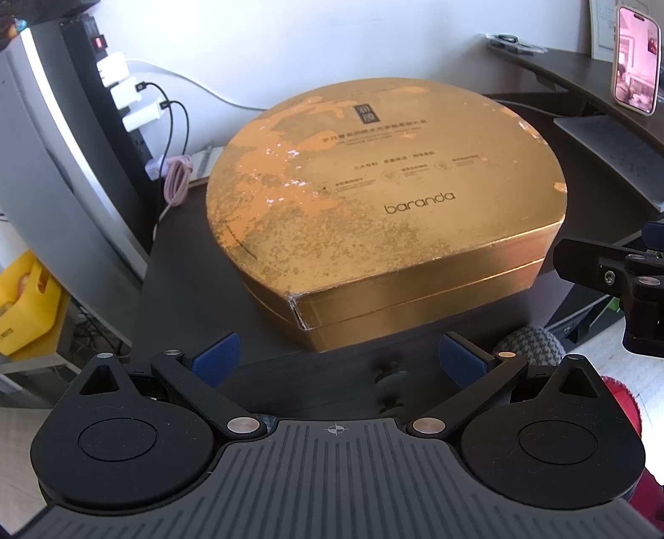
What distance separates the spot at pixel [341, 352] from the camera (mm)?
Approximately 297mm
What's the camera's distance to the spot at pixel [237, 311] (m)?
Approximately 0.323m
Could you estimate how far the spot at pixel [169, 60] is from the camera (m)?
Approximately 0.419m
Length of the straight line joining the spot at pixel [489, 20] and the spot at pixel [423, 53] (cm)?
Approximately 18.6cm
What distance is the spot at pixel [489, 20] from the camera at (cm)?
Approximately 44.7cm
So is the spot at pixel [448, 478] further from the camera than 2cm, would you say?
Yes
